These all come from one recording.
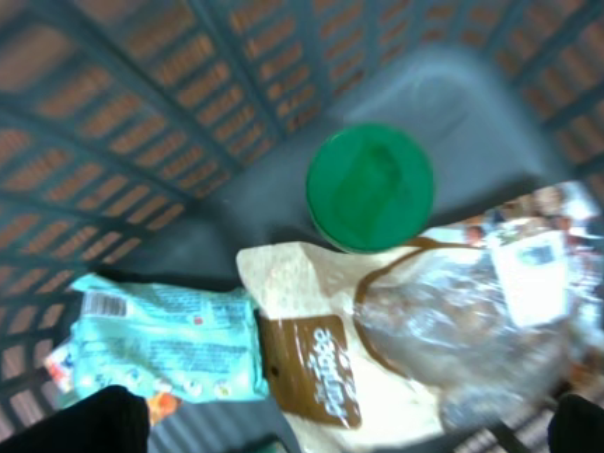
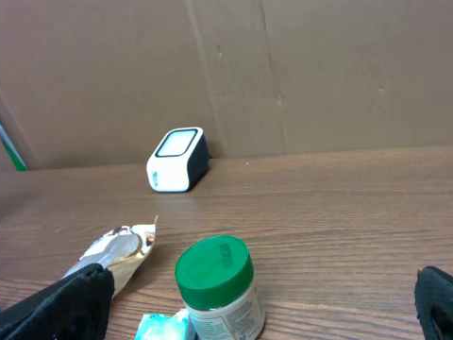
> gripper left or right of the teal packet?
right
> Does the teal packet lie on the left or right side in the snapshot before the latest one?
left
